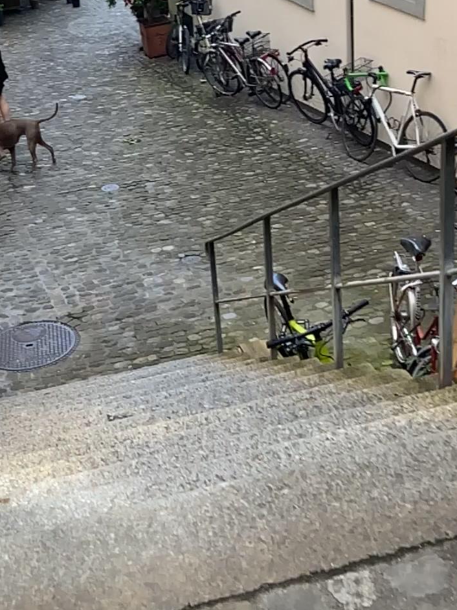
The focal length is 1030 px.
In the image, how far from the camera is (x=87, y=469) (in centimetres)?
302

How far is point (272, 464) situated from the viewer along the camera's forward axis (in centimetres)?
243

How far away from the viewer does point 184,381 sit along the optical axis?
436 cm

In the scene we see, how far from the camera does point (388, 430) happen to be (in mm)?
2666

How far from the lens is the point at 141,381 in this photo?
178 inches

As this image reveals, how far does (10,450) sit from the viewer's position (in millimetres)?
3747

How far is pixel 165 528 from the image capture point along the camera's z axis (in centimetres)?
216
